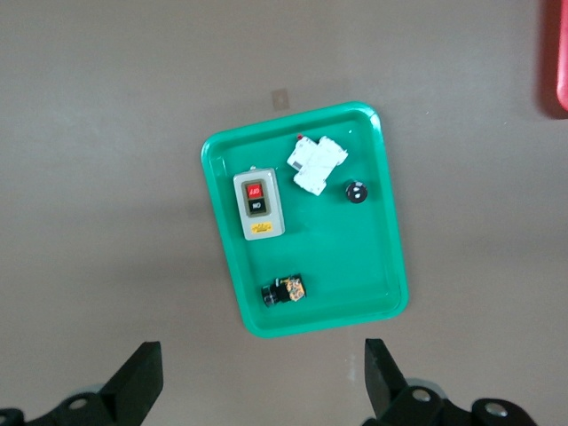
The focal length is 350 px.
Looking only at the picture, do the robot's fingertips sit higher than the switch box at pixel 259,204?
no
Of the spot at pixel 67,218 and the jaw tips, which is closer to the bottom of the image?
the jaw tips
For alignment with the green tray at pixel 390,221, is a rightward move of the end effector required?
yes
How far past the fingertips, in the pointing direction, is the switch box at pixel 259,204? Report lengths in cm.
about 32.8 cm
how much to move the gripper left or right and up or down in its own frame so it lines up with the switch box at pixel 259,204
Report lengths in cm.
left: 2.9 cm, up: 5.1 cm
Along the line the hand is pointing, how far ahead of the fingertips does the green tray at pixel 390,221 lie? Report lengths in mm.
about 342 mm
